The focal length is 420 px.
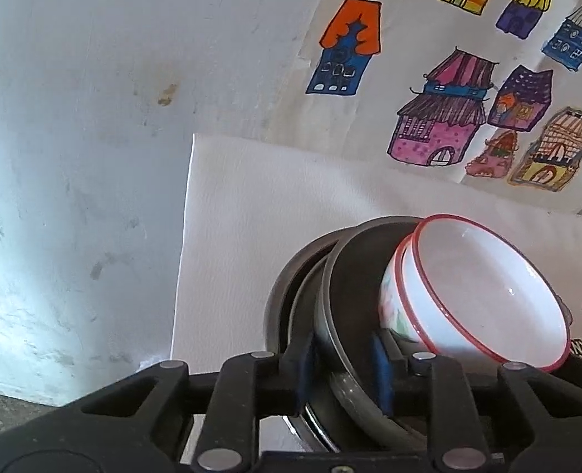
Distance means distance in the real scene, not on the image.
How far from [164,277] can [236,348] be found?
0.257 m

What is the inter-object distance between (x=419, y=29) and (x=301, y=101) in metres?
0.102

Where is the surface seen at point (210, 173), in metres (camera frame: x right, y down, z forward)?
(-0.055, -0.042, 0.276)

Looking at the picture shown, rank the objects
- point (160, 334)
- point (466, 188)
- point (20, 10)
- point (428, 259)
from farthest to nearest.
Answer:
point (160, 334)
point (466, 188)
point (20, 10)
point (428, 259)

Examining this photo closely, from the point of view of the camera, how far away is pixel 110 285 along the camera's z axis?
431 mm

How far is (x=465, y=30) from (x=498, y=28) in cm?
2.9

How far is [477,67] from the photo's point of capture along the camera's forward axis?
28.5 centimetres

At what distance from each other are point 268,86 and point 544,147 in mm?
268

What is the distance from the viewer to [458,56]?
27.7 cm

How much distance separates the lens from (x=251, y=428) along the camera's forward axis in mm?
69

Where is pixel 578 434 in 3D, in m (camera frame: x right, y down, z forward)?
(0.049, 0.035, 0.054)

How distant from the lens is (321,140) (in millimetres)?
326

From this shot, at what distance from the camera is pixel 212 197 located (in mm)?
263

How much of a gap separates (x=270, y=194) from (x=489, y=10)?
21.1cm

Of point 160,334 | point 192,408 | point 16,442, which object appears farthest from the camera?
point 160,334

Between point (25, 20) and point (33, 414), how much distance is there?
0.725 m

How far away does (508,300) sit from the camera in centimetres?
16.2

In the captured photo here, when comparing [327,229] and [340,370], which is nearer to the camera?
[340,370]

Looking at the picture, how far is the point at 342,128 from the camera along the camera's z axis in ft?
1.049

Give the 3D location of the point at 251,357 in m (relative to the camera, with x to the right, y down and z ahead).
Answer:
(-0.010, 0.030, 0.102)

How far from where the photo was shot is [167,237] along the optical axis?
38.8 cm

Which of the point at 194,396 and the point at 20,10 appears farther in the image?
the point at 20,10

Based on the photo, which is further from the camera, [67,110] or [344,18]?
[67,110]
